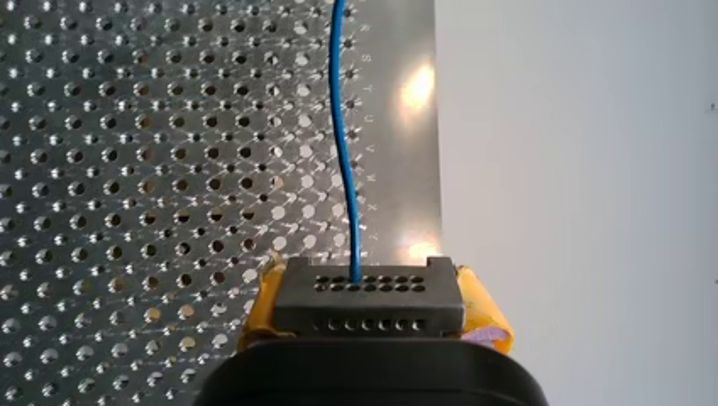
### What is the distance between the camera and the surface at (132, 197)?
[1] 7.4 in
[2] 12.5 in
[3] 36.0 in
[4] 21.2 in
2

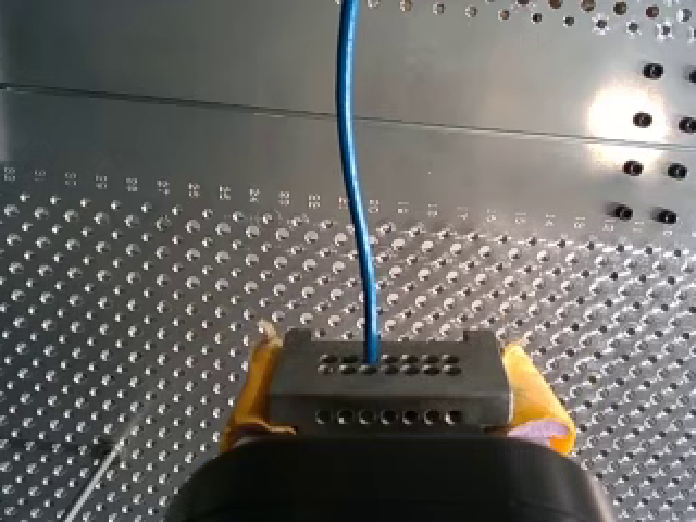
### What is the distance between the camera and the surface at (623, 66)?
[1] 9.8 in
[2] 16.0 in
2

